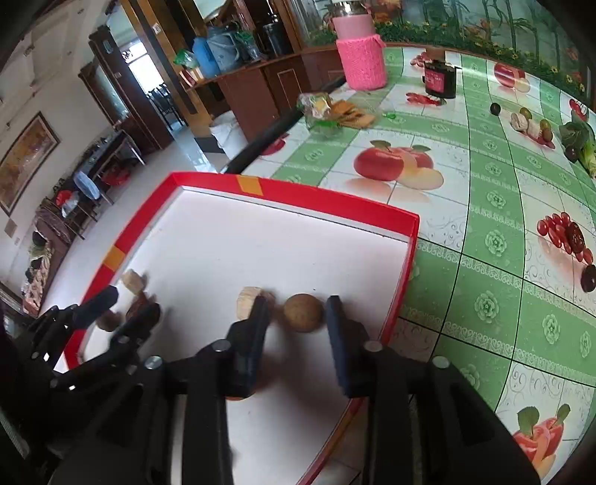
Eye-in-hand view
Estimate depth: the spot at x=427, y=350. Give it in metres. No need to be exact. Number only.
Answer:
0.10
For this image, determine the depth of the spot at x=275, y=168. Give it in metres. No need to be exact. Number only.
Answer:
0.24
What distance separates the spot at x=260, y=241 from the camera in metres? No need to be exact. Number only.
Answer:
0.17
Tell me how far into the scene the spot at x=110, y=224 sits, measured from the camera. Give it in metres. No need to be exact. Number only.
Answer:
2.09
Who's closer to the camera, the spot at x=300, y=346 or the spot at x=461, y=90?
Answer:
spot at x=300, y=346
